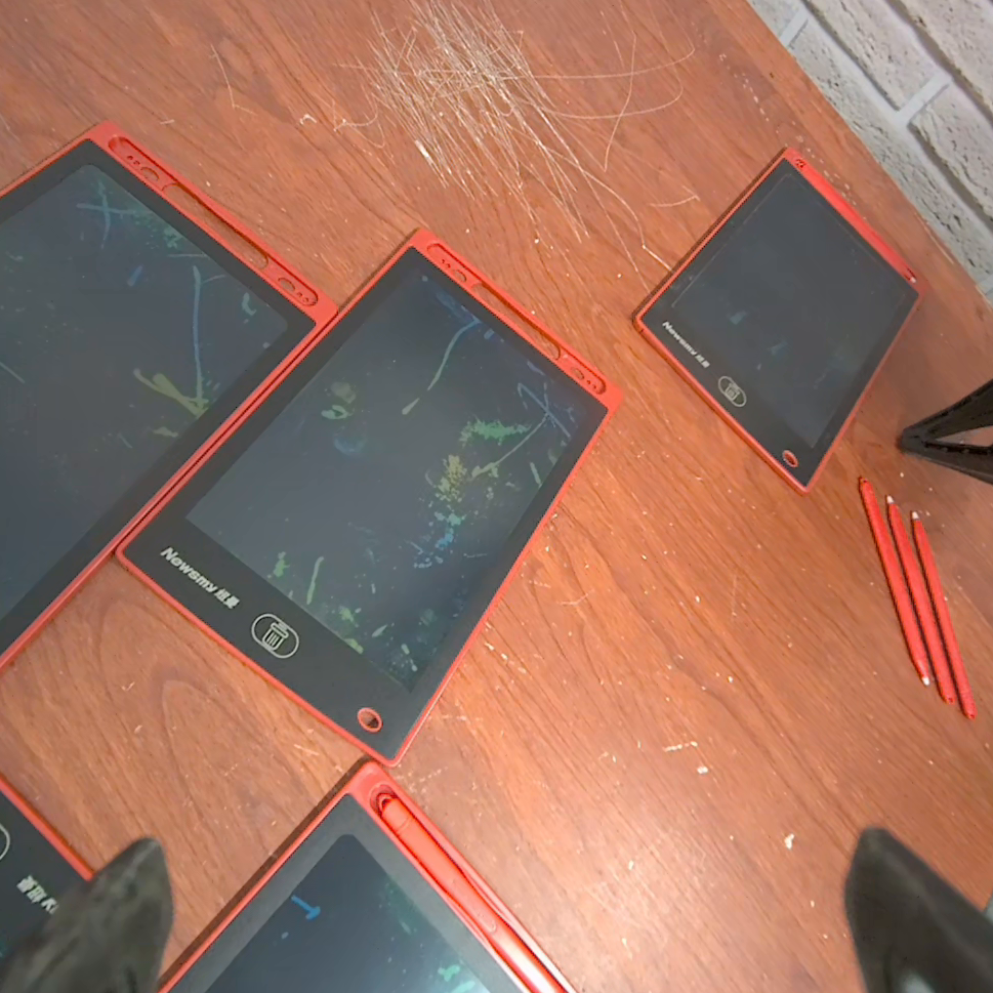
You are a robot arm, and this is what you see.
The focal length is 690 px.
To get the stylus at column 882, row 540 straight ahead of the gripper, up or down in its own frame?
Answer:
You'd move down.
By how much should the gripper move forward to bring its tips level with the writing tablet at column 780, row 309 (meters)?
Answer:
0.385 metres or so.
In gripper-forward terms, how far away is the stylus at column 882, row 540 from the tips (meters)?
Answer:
0.290 metres along the approach axis.
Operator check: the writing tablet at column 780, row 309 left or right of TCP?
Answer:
Right!
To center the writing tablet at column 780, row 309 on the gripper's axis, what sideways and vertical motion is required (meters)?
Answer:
Go 0.174 metres right and 0.034 metres down.
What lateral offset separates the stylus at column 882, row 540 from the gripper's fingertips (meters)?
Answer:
Looks like 0.222 metres right.
